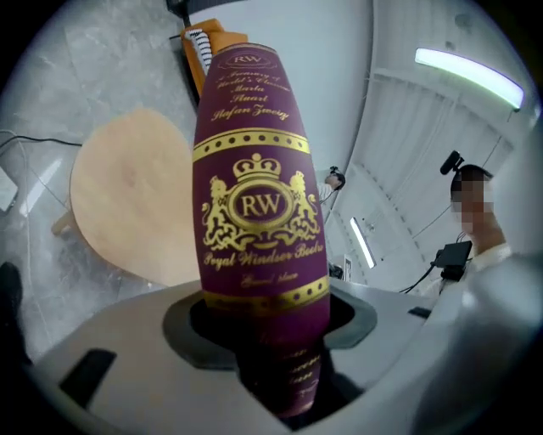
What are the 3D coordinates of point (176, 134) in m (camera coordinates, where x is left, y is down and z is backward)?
(0.357, -0.305, -0.374)

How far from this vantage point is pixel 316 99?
62.01 inches

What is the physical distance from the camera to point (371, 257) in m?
2.094

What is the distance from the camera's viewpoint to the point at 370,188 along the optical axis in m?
2.080

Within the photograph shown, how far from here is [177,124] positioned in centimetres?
90.2

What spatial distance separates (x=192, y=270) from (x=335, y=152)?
3.048 m

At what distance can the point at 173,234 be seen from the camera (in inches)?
13.63

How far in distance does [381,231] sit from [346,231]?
1449 millimetres

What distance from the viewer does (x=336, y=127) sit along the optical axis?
196.5 cm

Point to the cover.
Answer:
(259, 205)

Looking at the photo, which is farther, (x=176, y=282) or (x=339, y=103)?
(x=339, y=103)

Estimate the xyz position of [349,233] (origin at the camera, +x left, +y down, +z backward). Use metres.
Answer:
(-2.322, 0.536, -3.409)

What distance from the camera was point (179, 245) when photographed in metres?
0.364

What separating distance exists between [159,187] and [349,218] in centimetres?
399.8

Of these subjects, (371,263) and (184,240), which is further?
(371,263)

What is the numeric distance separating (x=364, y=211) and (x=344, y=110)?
218.0 centimetres

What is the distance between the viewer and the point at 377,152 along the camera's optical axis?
189.4 centimetres
